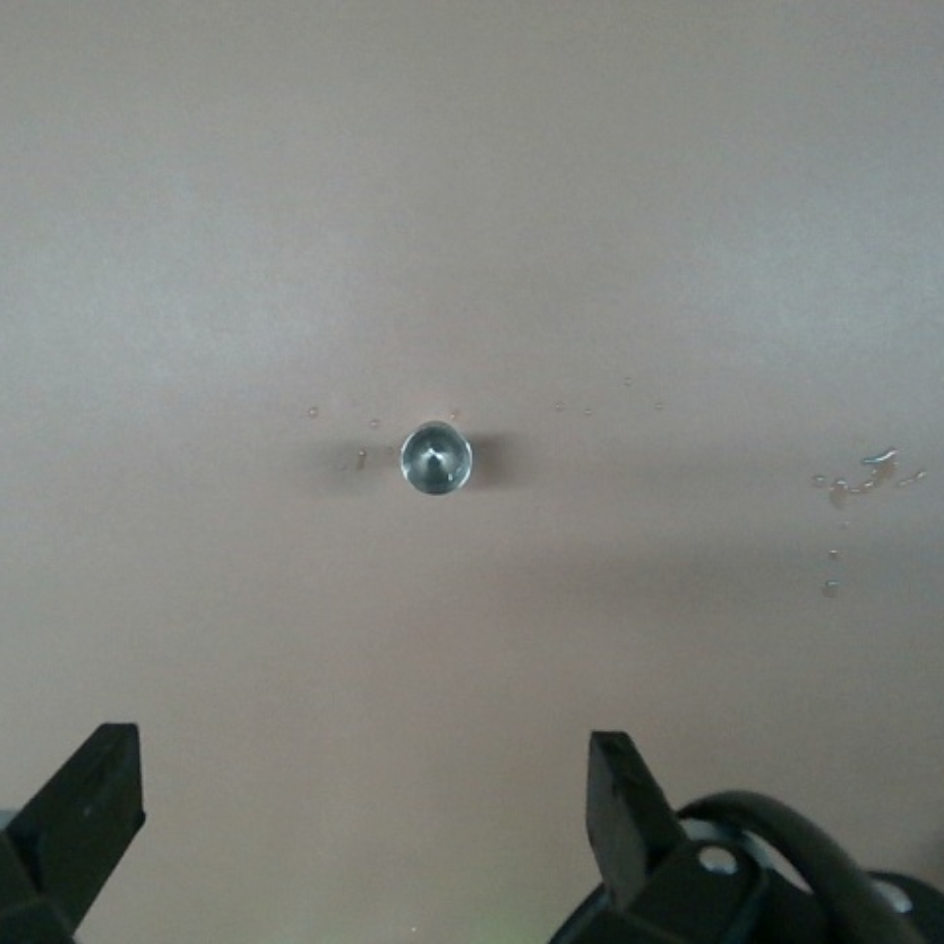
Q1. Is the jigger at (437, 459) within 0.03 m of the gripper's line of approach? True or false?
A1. False

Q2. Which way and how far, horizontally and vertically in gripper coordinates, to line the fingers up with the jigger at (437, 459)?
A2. Right: 1.0 in; up: 1.8 in

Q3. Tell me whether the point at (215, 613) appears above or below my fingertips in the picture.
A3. Above

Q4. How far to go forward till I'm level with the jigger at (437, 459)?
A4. 14.2 in

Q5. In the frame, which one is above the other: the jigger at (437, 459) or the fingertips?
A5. The jigger at (437, 459)

